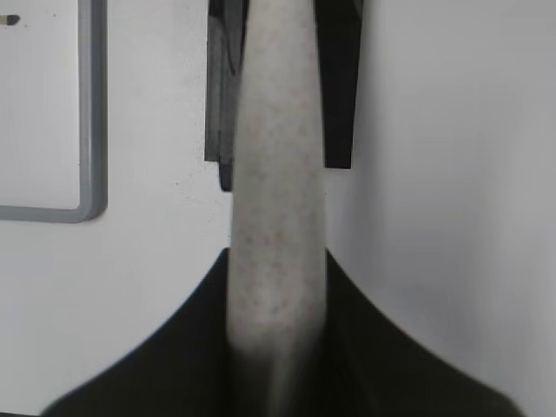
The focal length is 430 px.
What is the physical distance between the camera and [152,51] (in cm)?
22.4

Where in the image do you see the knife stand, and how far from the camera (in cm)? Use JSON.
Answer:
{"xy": [339, 88], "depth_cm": 21.9}

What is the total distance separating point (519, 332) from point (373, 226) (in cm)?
10.1

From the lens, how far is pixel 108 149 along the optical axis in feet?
0.763

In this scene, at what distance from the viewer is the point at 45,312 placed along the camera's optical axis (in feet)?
0.811

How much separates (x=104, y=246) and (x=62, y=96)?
83 millimetres

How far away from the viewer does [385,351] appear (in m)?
0.072

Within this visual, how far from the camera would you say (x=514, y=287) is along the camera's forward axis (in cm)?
23.4

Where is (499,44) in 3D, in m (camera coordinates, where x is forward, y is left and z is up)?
(0.216, -0.111, 0.074)

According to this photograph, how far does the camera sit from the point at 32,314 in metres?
0.248

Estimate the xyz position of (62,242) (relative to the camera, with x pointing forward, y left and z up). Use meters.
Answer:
(0.241, 0.122, -0.028)

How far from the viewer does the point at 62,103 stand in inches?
8.80

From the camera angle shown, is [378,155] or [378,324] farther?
[378,155]

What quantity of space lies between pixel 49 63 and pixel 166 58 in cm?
5.9

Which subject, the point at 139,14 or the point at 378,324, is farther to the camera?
the point at 139,14

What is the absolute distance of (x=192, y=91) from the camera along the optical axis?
226 millimetres

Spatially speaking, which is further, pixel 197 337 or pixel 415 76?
pixel 415 76
